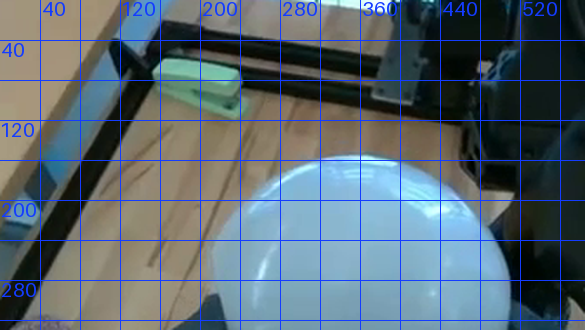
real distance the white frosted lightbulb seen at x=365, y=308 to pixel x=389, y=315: 0.004 metres
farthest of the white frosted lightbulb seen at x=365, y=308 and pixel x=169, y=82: pixel x=169, y=82
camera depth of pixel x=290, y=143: 0.705 metres
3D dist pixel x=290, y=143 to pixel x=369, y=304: 0.622 metres
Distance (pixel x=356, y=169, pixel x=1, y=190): 0.573 metres
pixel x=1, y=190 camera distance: 0.581 metres
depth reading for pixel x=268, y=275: 0.089 metres
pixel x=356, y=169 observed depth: 0.101 metres
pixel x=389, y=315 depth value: 0.085 metres
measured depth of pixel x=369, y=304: 0.086 metres
